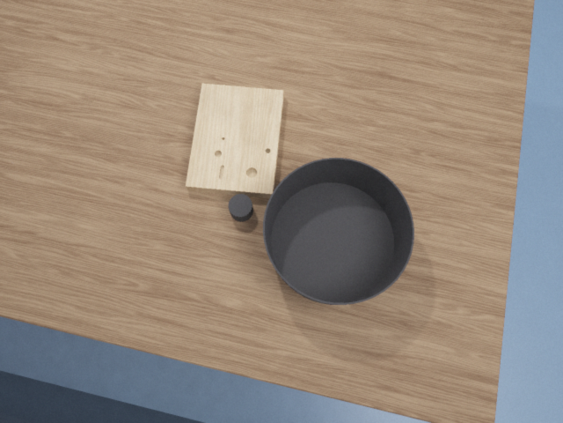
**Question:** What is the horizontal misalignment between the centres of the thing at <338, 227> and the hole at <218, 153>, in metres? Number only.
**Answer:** 0.218

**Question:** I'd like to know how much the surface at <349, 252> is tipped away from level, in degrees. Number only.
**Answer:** 0

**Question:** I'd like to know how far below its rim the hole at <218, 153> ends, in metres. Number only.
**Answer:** 0.008

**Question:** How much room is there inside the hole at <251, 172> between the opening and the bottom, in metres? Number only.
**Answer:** 0.009

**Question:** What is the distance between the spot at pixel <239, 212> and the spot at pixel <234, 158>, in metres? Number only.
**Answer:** 0.089

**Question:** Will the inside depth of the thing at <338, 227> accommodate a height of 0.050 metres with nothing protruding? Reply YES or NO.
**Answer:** YES

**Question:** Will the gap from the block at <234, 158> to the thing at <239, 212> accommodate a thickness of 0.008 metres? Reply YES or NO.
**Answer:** NO

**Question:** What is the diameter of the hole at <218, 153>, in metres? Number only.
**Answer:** 0.011

